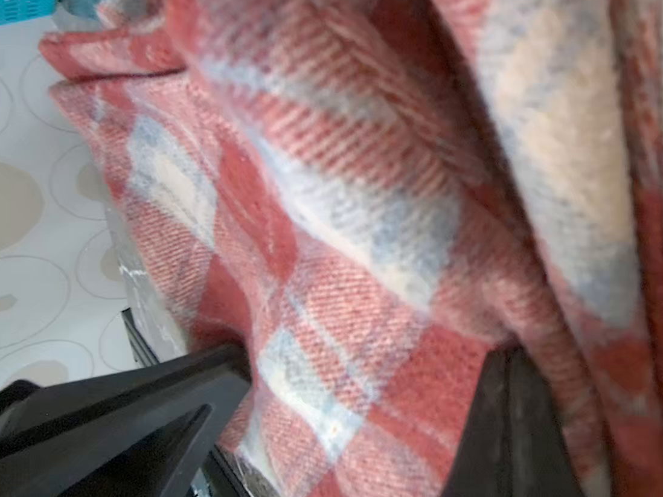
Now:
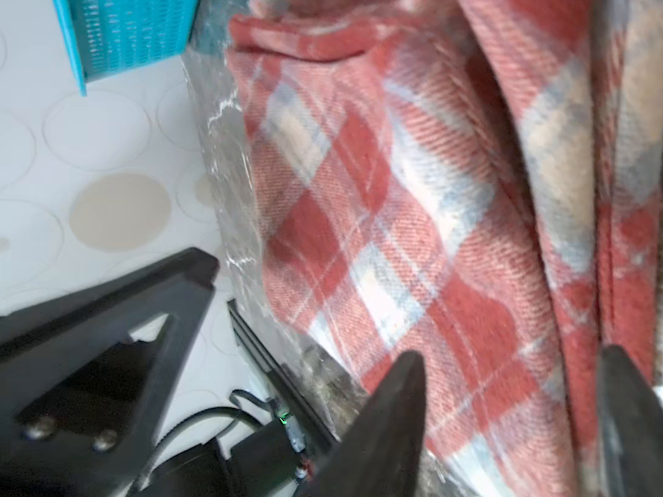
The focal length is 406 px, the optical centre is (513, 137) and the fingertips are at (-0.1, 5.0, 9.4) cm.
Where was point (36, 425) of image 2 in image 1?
out of view
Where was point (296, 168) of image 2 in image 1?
[192, 227]
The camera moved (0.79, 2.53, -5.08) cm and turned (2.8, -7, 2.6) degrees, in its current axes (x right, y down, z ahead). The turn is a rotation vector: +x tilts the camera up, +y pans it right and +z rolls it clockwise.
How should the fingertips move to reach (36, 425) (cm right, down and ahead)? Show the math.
In image 1: out of view, so can't triangulate
Depth by eye ≈ 14.8 cm
Right of the camera ≈ -17.5 cm
Down from the camera ≈ 9.8 cm
From the fingertips = (right, down, depth) - fingertips = (-17.5, 9.8, 14.8) - (-0.1, 5.0, 9.4) = (-17.4, 4.8, 5.4) cm
Would the fingertips close on that exact spot? no
